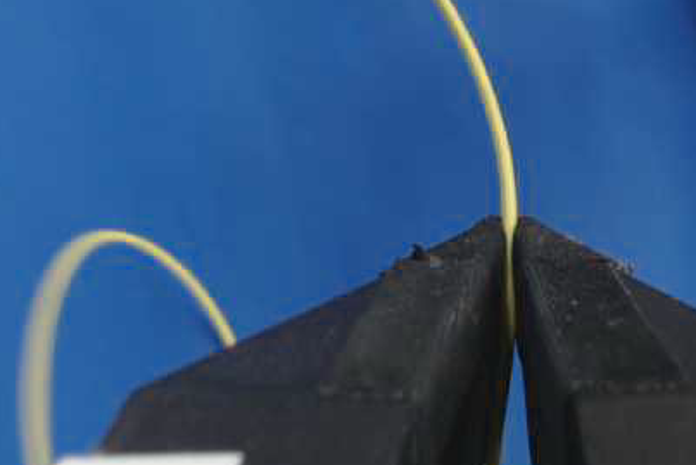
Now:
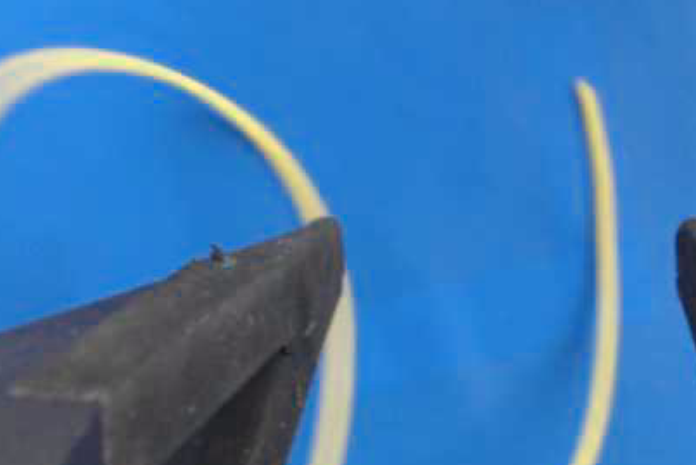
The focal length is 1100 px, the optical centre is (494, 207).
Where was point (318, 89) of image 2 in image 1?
[277, 274]
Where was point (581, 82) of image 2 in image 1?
hidden
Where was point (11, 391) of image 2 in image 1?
on the gripper
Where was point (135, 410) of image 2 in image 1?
on the gripper
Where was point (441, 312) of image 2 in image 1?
hidden
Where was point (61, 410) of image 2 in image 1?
on the gripper
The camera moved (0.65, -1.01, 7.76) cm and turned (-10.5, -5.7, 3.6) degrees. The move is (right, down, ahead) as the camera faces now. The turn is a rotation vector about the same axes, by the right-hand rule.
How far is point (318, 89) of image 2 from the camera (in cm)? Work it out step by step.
Match in image 1: (277, 274)
Lens distortion: small
Corrected for the turn = (277, 274) rotated by (10.5, 5.7, -3.6) degrees = (387, 82)
Disparity in x = 387 − 318 = 69 px
Pixels from centre = 387 − 494 = -107 px
Depth = (focal length × move right − pixels from centre × move ahead) ÷ disparity = (1100 × 0.65 − (-107) × 7.76) ÷ 69 = (715 − (-830.32)) ÷ 69 = 1545.32 ÷ 69 = 22.4 cm
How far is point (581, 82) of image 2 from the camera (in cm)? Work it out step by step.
Match in image 1: hidden, so can't triangulate
Depth ≈ 23.6 cm
